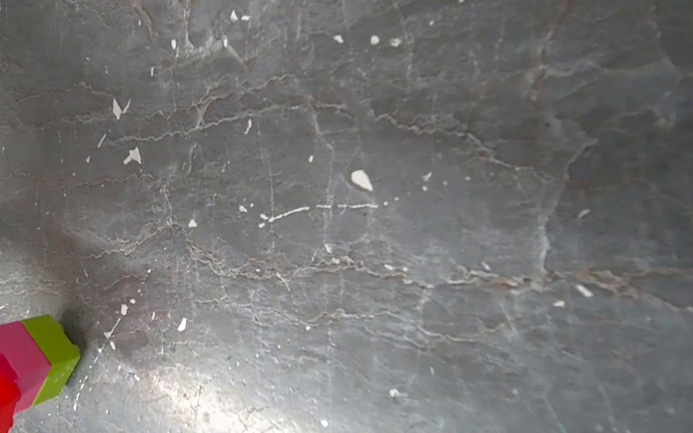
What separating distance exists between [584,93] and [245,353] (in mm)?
147

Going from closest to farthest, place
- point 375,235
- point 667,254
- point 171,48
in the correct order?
point 667,254 < point 375,235 < point 171,48

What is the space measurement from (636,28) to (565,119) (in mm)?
27

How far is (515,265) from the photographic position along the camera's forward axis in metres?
0.181

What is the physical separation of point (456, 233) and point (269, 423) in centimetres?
10.5

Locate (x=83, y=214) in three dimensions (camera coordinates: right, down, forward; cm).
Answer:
(-13.9, -0.2, 23.4)

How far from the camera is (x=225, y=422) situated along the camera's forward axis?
211 mm

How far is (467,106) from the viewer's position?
0.605 feet

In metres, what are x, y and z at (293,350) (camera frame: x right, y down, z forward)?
(-0.023, 0.052, 0.202)

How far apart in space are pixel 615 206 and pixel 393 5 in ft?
0.306

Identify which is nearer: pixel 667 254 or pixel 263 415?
pixel 667 254

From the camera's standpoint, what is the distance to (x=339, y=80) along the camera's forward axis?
0.196 meters

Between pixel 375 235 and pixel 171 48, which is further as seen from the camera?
pixel 171 48

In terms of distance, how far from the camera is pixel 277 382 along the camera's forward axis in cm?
20.5

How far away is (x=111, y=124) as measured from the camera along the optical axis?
0.228 meters

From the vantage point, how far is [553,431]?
17.9cm

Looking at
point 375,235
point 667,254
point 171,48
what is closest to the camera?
point 667,254

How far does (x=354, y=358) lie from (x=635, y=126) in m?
0.110

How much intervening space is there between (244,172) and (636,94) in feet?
0.423

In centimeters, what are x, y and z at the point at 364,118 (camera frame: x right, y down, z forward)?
(0.4, -3.3, 19.4)

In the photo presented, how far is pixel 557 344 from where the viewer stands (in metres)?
0.178

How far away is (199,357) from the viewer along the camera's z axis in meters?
0.215

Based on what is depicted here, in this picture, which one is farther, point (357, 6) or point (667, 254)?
point (357, 6)
